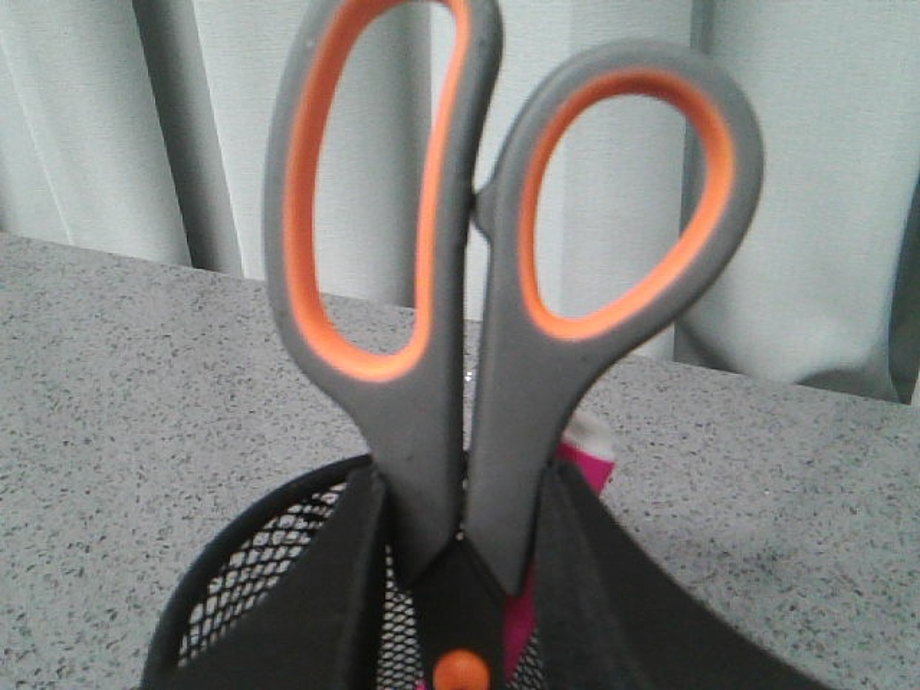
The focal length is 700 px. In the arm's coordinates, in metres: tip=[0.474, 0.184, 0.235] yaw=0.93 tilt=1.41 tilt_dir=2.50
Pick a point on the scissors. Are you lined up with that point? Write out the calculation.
Scissors: at (515, 367)
Spot straight below the gripper: (469, 521)
Offset right in the image ≈ 0.006 m
Offset up in the image ≈ -0.003 m
Image right, in the arm's axes = (cos(yaw), sin(yaw)) = (cos(0.93), sin(0.93)) = (0.598, 0.802)
Image up, in the arm's axes = (-sin(yaw), cos(yaw)) = (-0.802, 0.598)
Move = offset right · image right + offset up · image up = 0.006 · (0.598, 0.802) + (-0.003) · (-0.802, 0.598) = (0.006, 0.003) m
Goal = tip + move = (0.474, 0.184) + (0.006, 0.003) = (0.480, 0.187) m
Distance to move = √(0.006² + 0.003²) = 0.007 m
Lined up (within 0.02 m)? 0.007 < 0.02, so yes
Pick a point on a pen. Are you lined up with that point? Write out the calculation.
Pen: at (584, 460)
Spot straight below the gripper: (469, 521)
Offset right in the image ≈ 0.020 m
Offset up in the image ≈ 0.007 m
Image right, in the arm's axes = (cos(yaw), sin(yaw)) = (cos(0.93), sin(0.93)) = (0.598, 0.802)
Image up, in the arm's axes = (-sin(yaw), cos(yaw)) = (-0.802, 0.598)
Move = offset right · image right + offset up · image up = 0.020 · (0.598, 0.802) + 0.007 · (-0.802, 0.598) = (0.006, 0.020) m
Goal = tip + move = (0.474, 0.184) + (0.006, 0.020) = (0.480, 0.204) m
Distance to move = √(0.006² + 0.020²) = 0.021 m
Lined up (within 0.02 m)? 0.021 ≥ 0.02, so no
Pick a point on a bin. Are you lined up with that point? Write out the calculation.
Bin: at (243, 575)
Spot straight below the gripper: (469, 521)
Offset right in the image ≈ -0.045 m
Offset up in the image ≈ 0.012 m (as if seen from straight overhead; perspective puts the point's pixel below the landing spot)
Image right, in the arm's axes = (cos(yaw), sin(yaw)) = (cos(0.93), sin(0.93)) = (0.598, 0.802)
Image up, in the arm's axes = (-sin(yaw), cos(yaw)) = (-0.802, 0.598)
Move = offset right · image right + offset up · image up = -0.045 · (0.598, 0.802) + 0.012 · (-0.802, 0.598) = (-0.037, -0.029) m
Goal = tip + move = (0.474, 0.184) + (-0.037, -0.029) = (0.437, 0.155) m
Distance to move = √((-0.037)² + (-0.029)²) = 0.047 m
Lined up (within 0.02 m)? 0.047 ≥ 0.02, so no
